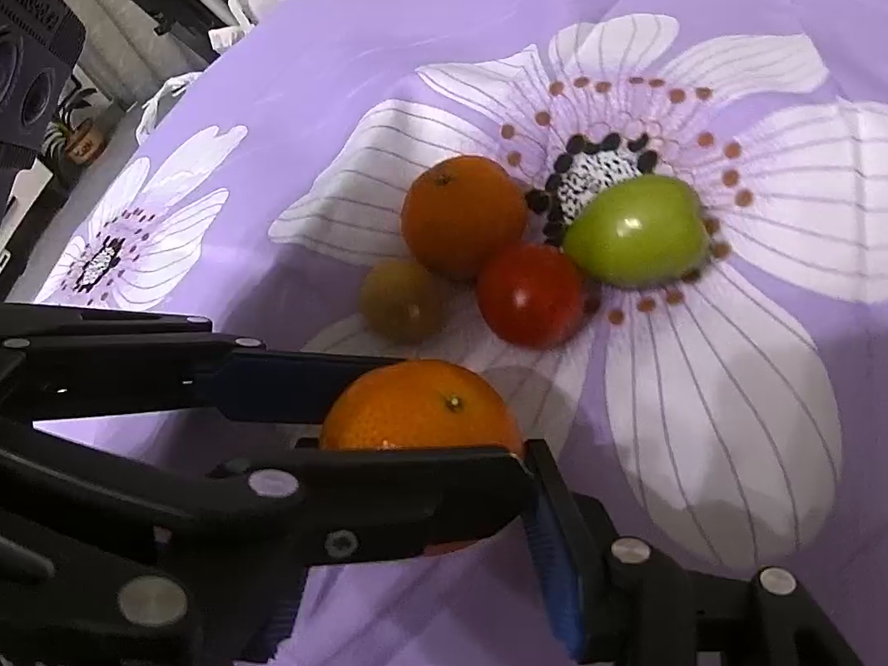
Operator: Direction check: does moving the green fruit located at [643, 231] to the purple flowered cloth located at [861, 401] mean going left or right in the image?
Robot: right
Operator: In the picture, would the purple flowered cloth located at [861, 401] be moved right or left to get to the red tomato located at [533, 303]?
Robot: left
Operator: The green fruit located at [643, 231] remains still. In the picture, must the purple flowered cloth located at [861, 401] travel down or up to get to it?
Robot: up
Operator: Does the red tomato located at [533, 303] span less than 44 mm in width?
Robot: yes
